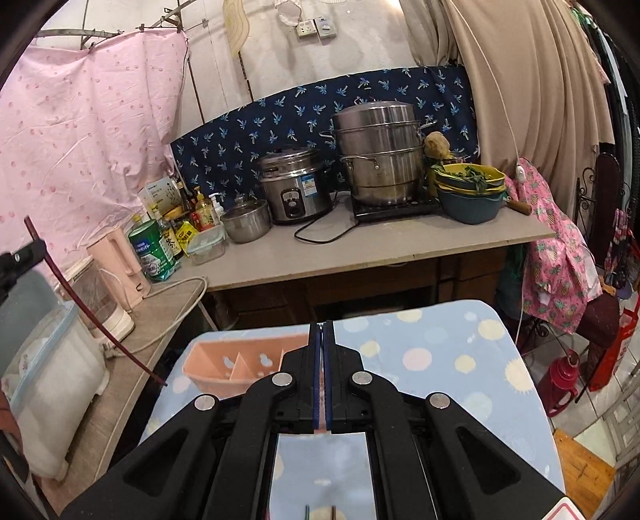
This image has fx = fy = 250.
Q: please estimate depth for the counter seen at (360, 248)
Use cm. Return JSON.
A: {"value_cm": 65.3}
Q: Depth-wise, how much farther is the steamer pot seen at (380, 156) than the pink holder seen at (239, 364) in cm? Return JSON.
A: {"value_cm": 35.0}
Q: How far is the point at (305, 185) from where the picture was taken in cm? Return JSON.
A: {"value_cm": 82.0}
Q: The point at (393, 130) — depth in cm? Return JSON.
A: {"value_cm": 60.9}
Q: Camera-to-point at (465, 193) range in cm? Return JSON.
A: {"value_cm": 57.5}
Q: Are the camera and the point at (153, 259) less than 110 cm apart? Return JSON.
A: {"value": true}
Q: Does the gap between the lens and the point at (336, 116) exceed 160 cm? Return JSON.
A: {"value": false}
